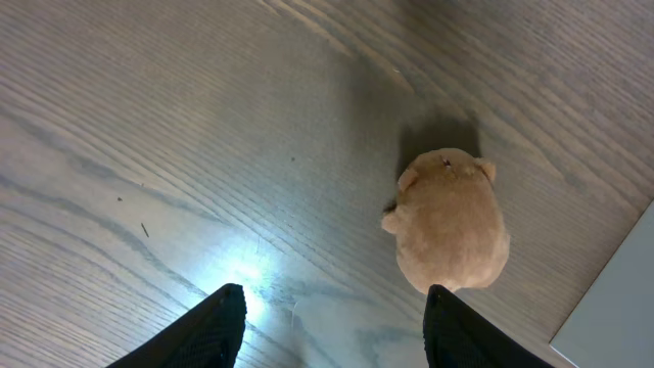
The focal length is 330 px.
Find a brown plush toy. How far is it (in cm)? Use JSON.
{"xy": [444, 221], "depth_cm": 22.0}
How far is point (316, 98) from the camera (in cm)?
29.3
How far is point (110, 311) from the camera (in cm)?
29.6
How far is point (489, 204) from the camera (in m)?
0.222
